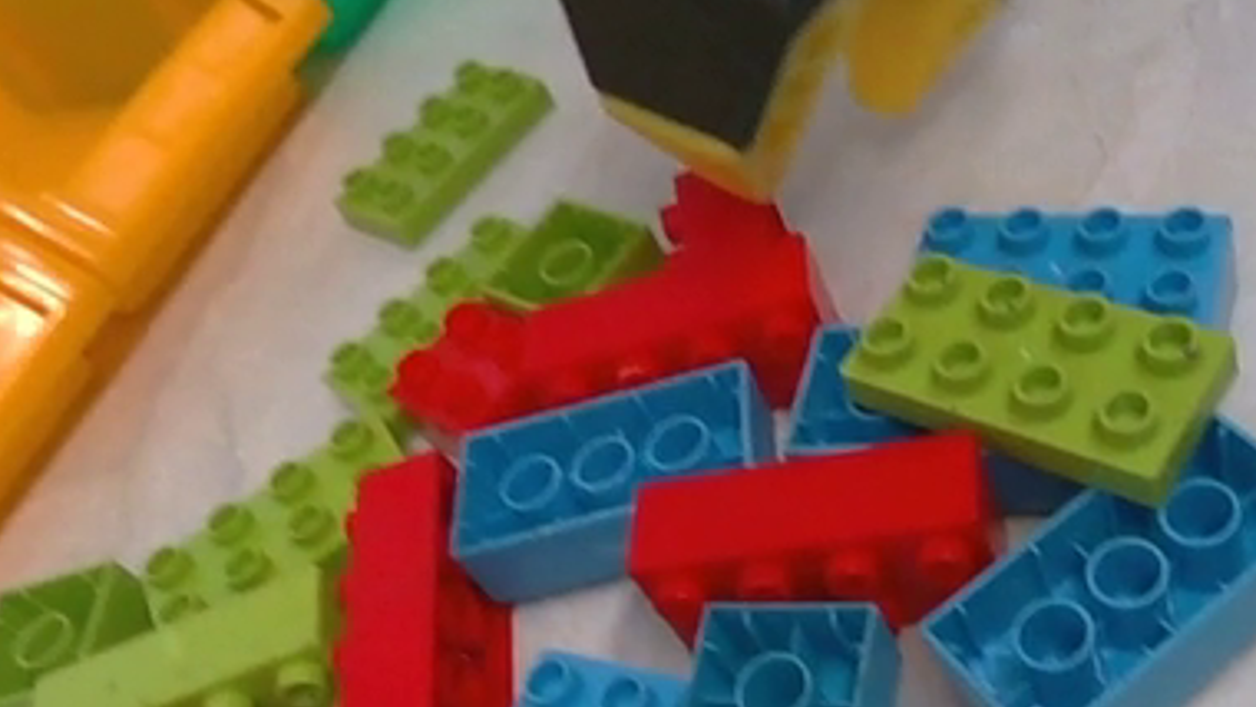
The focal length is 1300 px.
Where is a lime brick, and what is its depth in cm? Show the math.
Pixel: (1095, 391)
Endpoints: (881, 316), (1204, 423)
Size in the image = sqrt((1204 - 881)^2 + (423 - 316)^2) = 340 px
Actual size ≈ 6.2 cm
Depth = focal length * actual size / size in the image = 1300 * 6.2 / 340 = 23.7 cm
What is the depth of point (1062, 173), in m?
0.302
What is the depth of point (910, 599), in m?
0.231
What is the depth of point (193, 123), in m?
0.375
